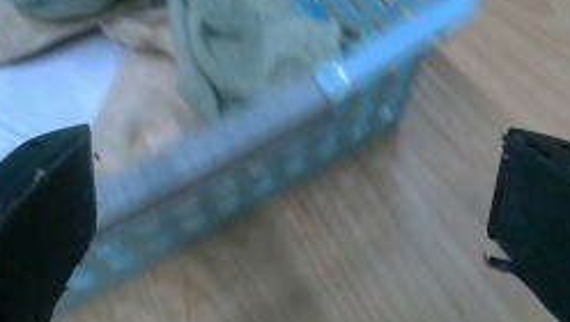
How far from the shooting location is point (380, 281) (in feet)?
0.65

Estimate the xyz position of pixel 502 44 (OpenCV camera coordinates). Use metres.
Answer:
(0.107, -0.058, 0.253)

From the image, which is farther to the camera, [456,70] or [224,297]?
[456,70]

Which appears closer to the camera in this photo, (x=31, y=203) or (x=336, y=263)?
(x=31, y=203)

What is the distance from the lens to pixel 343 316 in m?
0.19

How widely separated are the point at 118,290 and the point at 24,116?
9.1cm

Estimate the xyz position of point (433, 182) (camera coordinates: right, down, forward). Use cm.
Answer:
(6.2, 0.9, 21.8)

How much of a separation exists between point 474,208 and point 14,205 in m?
0.18

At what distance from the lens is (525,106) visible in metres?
0.23

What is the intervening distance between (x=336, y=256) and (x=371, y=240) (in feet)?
0.05

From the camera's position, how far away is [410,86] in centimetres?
20.3

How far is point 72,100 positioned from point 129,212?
0.12 meters

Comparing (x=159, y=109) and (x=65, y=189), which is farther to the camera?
(x=159, y=109)

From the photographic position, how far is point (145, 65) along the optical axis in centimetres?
21.5

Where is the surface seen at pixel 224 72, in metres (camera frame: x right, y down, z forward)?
(-0.024, -0.034, 0.188)

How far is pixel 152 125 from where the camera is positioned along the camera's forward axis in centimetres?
19.4

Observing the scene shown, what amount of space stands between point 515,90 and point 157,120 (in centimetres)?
16.4

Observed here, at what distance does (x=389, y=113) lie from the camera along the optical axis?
8.37 inches

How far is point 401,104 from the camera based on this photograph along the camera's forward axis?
214mm

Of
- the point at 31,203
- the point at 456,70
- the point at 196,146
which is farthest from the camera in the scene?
the point at 456,70

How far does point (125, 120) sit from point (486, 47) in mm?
177

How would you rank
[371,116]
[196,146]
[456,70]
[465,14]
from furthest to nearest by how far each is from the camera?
[456,70] → [371,116] → [465,14] → [196,146]

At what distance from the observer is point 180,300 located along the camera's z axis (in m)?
0.20
